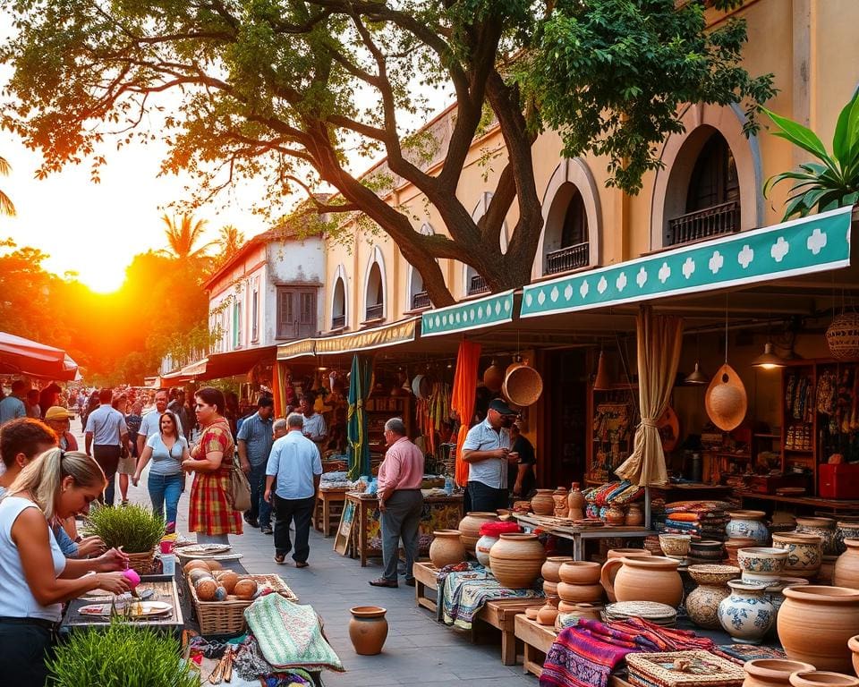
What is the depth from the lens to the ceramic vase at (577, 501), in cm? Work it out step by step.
Opposite edges: (576, 482), (576, 521)
Actual size across the view ≈ 33.8 cm
Size in pixels = 521 - 482 = 39 px
Focal length ≈ 920 px
Distance from the camera = focal length · actual size / size in pixels = 920 · 33.8 / 39 = 797.3 cm
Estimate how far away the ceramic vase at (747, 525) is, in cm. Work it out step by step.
Opposite edges: (725, 528), (768, 528)
Actual size across the view ≈ 31.0 cm
Size in pixels = 768 - 725 = 43 px
Distance from the camera = focal length · actual size / size in pixels = 920 · 31.0 / 43 = 663.3 cm
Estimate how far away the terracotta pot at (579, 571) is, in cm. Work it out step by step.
Opposite edges: (558, 572), (601, 573)
Actual size across the view ≈ 30.3 cm
Size in pixels = √((601 - 558)² + (573 - 572)²) = 43 px
Distance from the camera = focal length · actual size / size in pixels = 920 · 30.3 / 43 = 648.3 cm
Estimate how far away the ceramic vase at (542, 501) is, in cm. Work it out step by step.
Opposite edges: (542, 489), (542, 516)
Actual size across the view ≈ 25.1 cm
Size in pixels = 516 - 489 = 27 px
Distance from the camera = focal length · actual size / size in pixels = 920 · 25.1 / 27 = 855.3 cm
